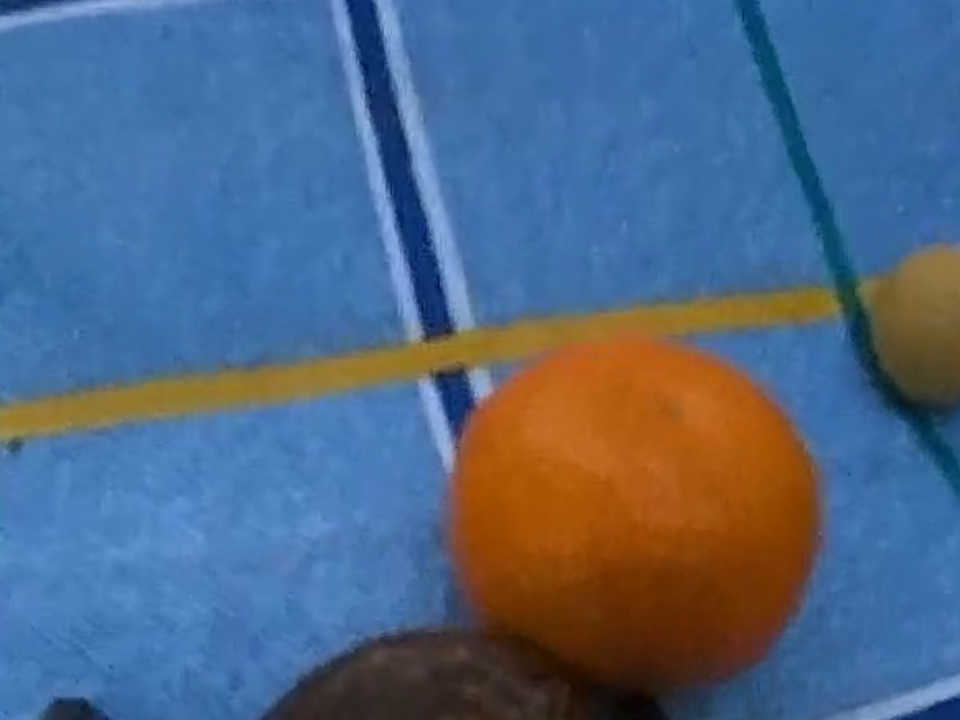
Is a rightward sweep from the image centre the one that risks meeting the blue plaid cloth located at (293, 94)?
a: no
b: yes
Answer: a: no
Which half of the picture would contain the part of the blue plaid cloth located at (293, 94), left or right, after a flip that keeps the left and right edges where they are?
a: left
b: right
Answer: a: left
